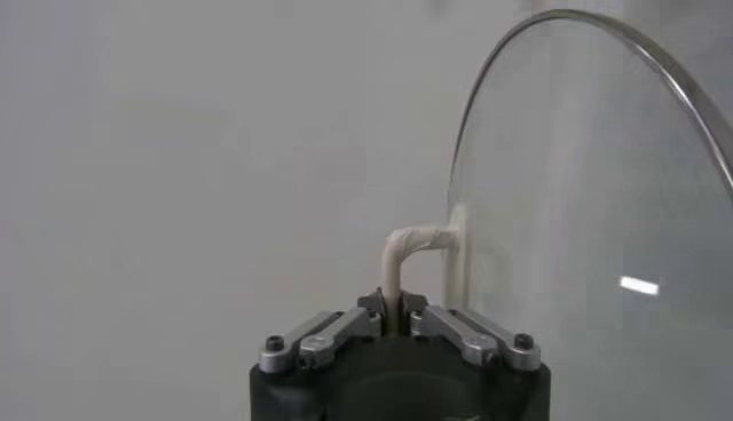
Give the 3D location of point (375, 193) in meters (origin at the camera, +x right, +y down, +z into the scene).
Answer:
(0.012, -0.032, 0.530)

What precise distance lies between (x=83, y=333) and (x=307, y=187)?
404 millimetres

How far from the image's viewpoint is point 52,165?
54.1 cm

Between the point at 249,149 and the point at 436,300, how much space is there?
34.0cm

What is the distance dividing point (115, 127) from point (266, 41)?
0.25 m

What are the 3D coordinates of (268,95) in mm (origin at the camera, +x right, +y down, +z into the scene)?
(-138, -170, 531)

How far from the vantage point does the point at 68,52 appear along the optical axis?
539 mm

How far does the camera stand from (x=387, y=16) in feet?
1.74

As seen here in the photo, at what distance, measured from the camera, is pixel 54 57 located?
1.769 ft

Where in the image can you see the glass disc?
(585, 216)

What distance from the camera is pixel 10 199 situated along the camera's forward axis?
543mm

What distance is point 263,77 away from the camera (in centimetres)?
53.1

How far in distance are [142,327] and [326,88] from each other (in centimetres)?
44.1

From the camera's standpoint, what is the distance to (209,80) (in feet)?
1.75

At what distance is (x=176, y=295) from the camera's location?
54.9cm
